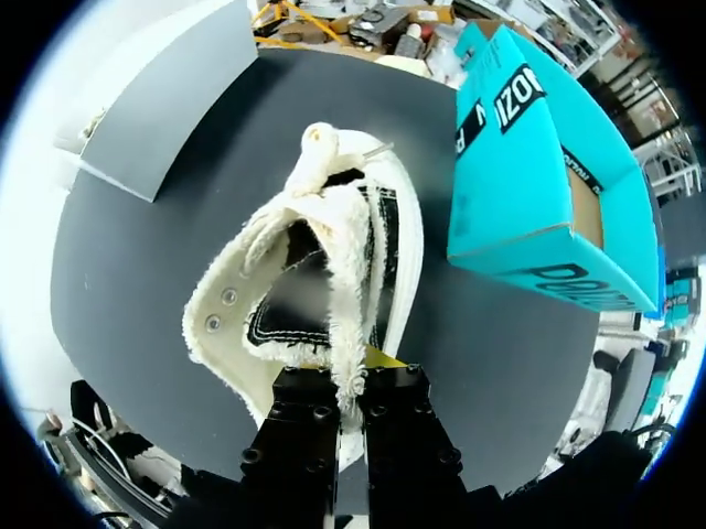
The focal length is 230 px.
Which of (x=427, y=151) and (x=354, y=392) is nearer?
(x=354, y=392)

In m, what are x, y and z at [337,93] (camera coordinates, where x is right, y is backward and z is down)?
(-0.024, -0.252, -0.226)

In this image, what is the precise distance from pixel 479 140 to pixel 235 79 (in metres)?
0.355

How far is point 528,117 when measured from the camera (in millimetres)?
109

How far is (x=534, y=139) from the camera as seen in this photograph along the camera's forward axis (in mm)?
106

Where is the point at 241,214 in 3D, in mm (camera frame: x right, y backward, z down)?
(-121, -223, -51)

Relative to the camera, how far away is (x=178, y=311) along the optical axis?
0.203m

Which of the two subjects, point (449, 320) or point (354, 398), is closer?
point (354, 398)

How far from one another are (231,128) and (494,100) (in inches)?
12.08

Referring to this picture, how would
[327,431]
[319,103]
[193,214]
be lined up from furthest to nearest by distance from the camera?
[319,103] > [193,214] > [327,431]

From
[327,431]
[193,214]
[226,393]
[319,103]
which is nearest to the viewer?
[327,431]

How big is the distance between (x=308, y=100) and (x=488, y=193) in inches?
9.59

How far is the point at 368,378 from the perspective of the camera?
0.281 ft

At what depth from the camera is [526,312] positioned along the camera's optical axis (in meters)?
0.240

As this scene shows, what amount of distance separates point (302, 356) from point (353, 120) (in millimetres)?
263

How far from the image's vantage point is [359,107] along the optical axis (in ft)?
0.825

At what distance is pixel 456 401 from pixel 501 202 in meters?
0.221

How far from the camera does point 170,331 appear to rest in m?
0.199

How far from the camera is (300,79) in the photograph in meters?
0.251

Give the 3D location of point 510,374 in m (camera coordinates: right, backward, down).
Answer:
(0.203, -0.229, 0.147)

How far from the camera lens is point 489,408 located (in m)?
0.221

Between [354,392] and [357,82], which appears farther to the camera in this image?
[357,82]

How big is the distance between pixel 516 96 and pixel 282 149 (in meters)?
0.245
